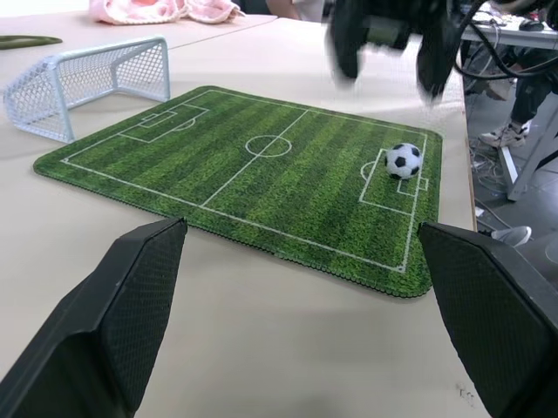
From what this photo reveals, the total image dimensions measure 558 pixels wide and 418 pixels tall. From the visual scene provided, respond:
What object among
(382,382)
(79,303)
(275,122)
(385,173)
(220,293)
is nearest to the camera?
(79,303)

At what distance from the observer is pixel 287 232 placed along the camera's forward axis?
0.17 meters

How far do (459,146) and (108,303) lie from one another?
0.920 ft

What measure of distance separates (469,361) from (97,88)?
1.142 feet

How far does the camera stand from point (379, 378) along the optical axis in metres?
0.11

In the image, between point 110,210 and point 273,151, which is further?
point 273,151

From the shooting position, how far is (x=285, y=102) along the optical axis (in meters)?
0.33

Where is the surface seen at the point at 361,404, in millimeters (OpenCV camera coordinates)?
(26, 60, 105)

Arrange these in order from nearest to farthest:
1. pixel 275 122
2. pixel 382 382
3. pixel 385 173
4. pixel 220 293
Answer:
pixel 382 382, pixel 220 293, pixel 385 173, pixel 275 122

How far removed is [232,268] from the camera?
0.488ft

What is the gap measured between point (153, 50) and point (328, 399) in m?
0.30

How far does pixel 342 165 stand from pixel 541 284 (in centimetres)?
17.0

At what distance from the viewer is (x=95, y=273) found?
68 millimetres

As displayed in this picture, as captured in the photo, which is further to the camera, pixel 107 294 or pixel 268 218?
pixel 268 218

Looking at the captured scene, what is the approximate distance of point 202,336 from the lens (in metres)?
0.12

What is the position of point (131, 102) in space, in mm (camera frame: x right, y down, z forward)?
(-132, -98, 309)

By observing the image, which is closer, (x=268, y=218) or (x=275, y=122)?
(x=268, y=218)

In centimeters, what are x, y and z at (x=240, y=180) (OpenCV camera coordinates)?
(-2.2, -1.7, 20.5)

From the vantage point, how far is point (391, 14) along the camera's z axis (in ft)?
0.70

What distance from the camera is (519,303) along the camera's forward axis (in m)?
0.06

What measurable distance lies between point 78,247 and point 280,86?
278 millimetres

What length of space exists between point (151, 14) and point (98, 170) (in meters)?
0.64

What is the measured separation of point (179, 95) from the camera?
0.33 metres
